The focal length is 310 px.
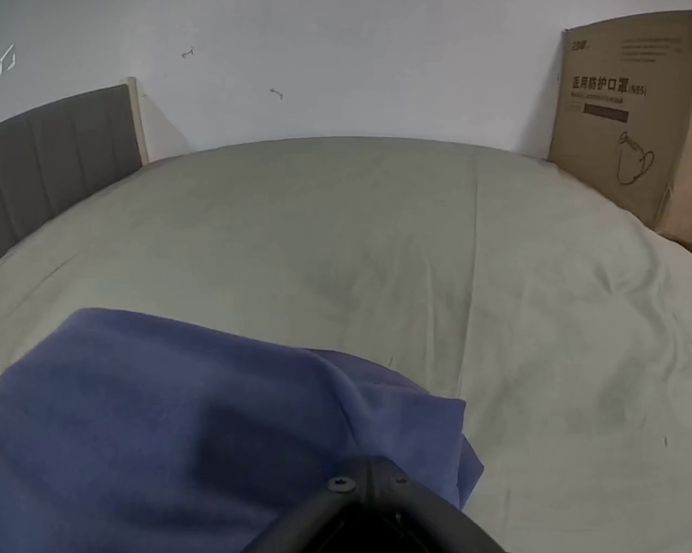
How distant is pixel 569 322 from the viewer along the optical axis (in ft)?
0.59

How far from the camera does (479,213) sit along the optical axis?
350 millimetres

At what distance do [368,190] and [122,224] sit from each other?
38.0cm

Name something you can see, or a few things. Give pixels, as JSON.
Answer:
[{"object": "shirt", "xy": [166, 431]}]

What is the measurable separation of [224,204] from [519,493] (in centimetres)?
43.6

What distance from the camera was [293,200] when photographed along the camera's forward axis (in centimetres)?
39.3

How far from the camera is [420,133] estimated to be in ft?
3.12

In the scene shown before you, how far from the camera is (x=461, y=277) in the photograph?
0.23m

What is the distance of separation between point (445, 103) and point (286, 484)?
1.07 meters

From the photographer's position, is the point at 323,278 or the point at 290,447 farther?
the point at 323,278

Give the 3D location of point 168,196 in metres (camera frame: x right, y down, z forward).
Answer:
(-0.321, -0.155, 0.500)

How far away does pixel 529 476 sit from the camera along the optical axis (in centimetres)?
9.8

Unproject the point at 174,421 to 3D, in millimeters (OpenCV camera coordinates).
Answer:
(-77, 60, 113)

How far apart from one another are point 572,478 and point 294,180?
494 millimetres

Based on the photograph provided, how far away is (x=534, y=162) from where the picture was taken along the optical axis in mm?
781

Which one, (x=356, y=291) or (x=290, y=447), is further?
(x=356, y=291)

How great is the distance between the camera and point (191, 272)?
0.26 m
